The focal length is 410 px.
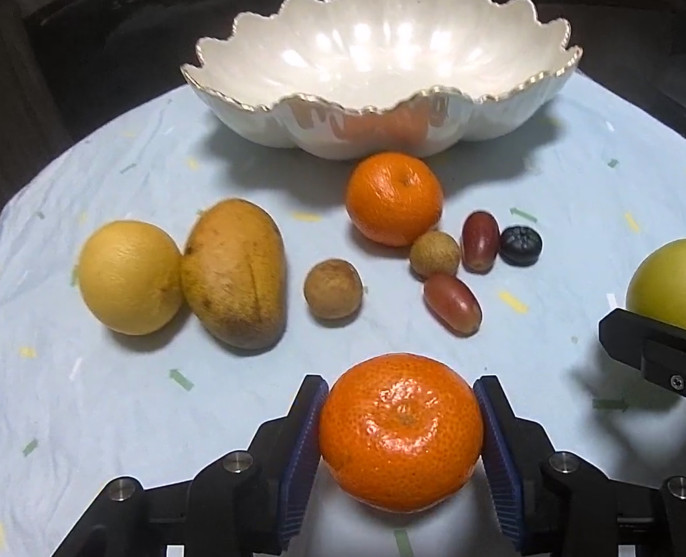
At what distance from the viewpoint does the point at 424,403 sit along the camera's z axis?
9.4 cm

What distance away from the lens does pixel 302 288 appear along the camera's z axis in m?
0.194

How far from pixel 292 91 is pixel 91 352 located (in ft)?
0.828

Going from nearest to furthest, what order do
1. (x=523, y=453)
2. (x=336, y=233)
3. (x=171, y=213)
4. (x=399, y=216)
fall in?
1. (x=523, y=453)
2. (x=399, y=216)
3. (x=336, y=233)
4. (x=171, y=213)

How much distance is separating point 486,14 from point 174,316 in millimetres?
351

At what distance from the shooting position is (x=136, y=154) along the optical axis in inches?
12.01

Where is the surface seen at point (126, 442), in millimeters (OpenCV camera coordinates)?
(-98, 71, 152)

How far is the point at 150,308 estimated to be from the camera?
6.49 inches

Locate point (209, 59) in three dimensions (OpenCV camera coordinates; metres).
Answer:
(-0.109, -0.167, 0.271)

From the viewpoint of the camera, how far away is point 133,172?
11.37 inches

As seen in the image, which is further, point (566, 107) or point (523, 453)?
point (566, 107)

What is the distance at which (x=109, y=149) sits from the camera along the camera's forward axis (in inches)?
12.75

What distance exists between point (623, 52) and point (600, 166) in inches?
39.26

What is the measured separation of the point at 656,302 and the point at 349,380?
0.098 m

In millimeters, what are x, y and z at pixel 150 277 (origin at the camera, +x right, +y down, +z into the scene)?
(-83, -1, 162)

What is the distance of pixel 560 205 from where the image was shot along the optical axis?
202 millimetres

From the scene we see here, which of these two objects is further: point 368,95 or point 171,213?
point 368,95

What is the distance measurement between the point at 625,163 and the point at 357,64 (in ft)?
0.814

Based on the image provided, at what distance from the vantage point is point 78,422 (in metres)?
0.160

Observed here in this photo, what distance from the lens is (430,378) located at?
0.099 m

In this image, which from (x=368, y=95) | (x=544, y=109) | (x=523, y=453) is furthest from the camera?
(x=368, y=95)

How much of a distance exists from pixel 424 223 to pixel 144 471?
0.167 metres

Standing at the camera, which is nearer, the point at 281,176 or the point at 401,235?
the point at 401,235
